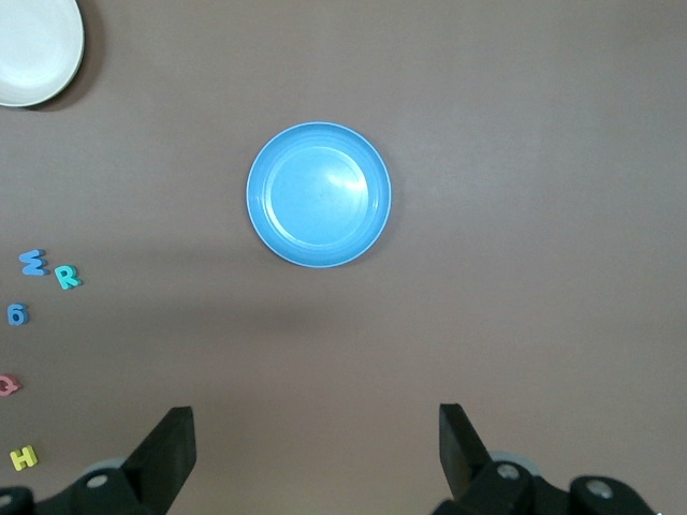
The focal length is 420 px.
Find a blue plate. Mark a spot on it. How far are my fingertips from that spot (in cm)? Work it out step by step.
Where the fingertips would meet: pixel (318, 410), depth ≈ 16.4 cm
Blue plate: pixel (319, 193), depth ≈ 58.4 cm
Forward = object depth - fingertip depth = 58.4 - 16.4 = 42.0 cm
Right of the fingertips ≈ -2.6 cm
Down from the fingertips ≈ -15.2 cm
Straight-line distance = √(forward² + right² + down²) = √(42.0² + (-2.6)² + (-15.2)²) = 44.7 cm
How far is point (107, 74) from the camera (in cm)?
57.6
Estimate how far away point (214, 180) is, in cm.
59.2
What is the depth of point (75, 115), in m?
0.58
